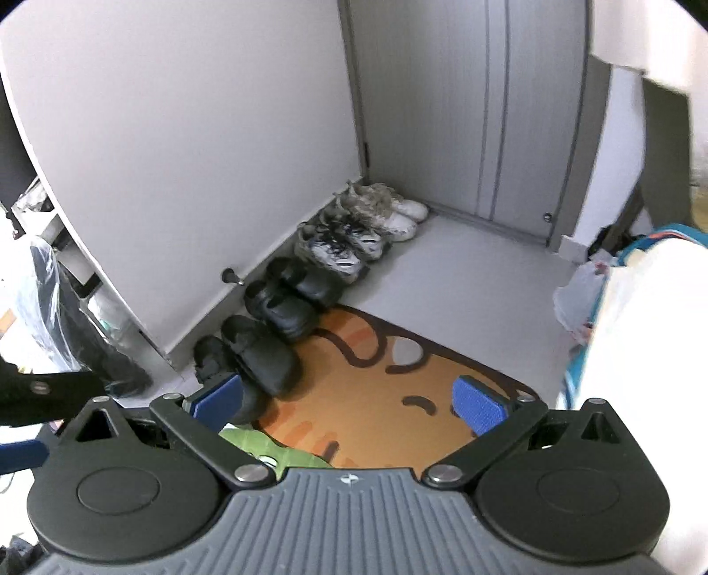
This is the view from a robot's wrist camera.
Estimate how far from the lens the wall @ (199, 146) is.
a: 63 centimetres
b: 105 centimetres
a
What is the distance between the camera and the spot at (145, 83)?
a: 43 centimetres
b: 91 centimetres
a
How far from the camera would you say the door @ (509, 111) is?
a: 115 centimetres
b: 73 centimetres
b
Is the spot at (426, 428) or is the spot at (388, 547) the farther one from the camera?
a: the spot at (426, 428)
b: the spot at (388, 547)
a
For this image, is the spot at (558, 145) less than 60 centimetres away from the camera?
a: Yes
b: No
b
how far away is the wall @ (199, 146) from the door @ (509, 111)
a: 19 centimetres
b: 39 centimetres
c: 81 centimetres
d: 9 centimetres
c
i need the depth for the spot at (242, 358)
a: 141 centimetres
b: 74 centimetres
b
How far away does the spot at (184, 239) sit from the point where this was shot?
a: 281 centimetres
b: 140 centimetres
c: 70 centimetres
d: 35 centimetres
c
